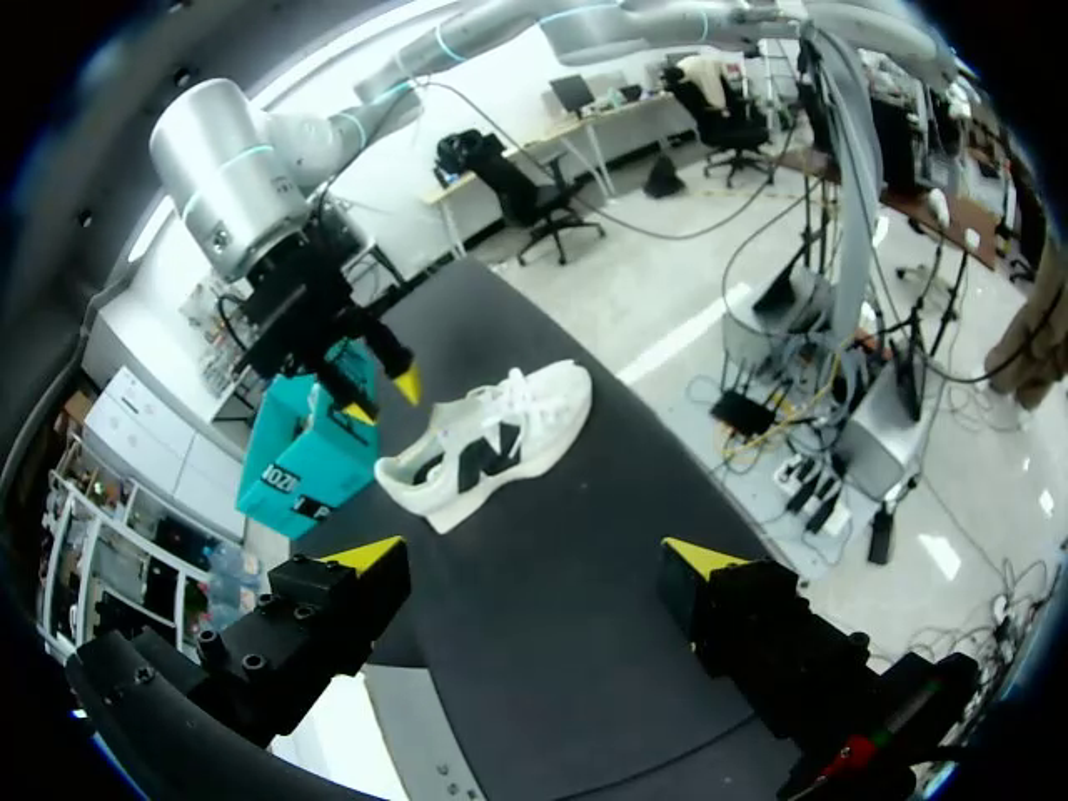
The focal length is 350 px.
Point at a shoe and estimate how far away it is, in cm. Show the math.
Pixel: (494, 438)
Edge pixels: (392, 498), (589, 379)
Size in pixels = √((589 - 392)² + (498 - 379)²) = 230 px
True size ≈ 27.6 cm
Distance from the camera = focal length · true size / size in pixels = 350 · 27.6 / 230 = 42.0 cm
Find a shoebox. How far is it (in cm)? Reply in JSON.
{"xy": [312, 454], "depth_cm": 48.2}
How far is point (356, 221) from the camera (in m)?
2.506
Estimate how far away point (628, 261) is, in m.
1.967
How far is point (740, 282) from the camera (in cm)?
148.1
